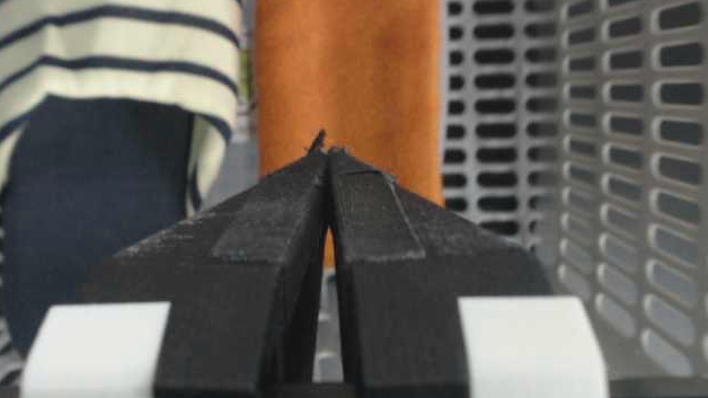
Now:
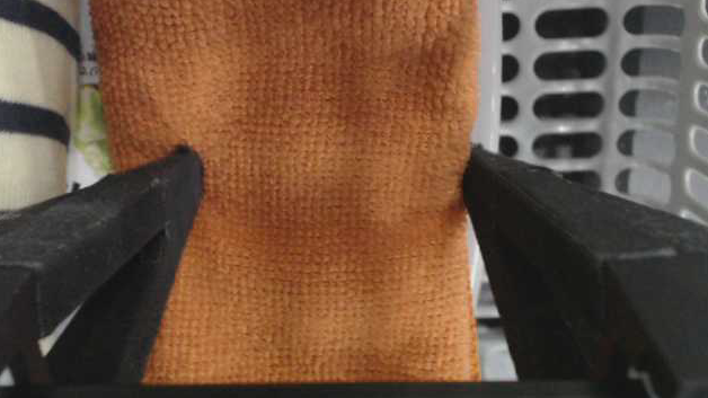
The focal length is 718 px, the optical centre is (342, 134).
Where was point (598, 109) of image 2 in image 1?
[515, 155]
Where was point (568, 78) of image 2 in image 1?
[497, 135]
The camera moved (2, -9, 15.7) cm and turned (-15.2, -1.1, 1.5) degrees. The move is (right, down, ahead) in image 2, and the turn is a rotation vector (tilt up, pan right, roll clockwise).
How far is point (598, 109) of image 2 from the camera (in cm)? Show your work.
In image 1: (515, 155)
Lens distortion: small
Corrected for the turn = (515, 155) rotated by (15.2, 1.1, -1.5) degrees = (533, -44)
Disparity in y = -44 - 109 = -153 px
Pixels from centre = -44 - 134 = -178 px
Depth = (focal length × move down - pixels from centre × move ahead) / disparity = (718 × (-9) - (-178) × 15.7) / (-153) = (-6462 - (-2794.6)) / (-153) = -3667.4 / (-153) = 24.0 cm
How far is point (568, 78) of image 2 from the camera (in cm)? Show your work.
In image 1: (497, 135)
Lens distortion: small
Corrected for the turn = (497, 135) rotated by (15.2, 1.1, -1.5) degrees = (515, -65)
Disparity in y = -65 - 78 = -143 px
Pixels from centre = -65 - 134 = -199 px
Depth = (focal length × move down - pixels from centre × move ahead) / disparity = (718 × (-9) - (-199) × 15.7) / (-143) = (-6462 - (-3124.3)) / (-143) = -3337.7 / (-143) = 23.3 cm
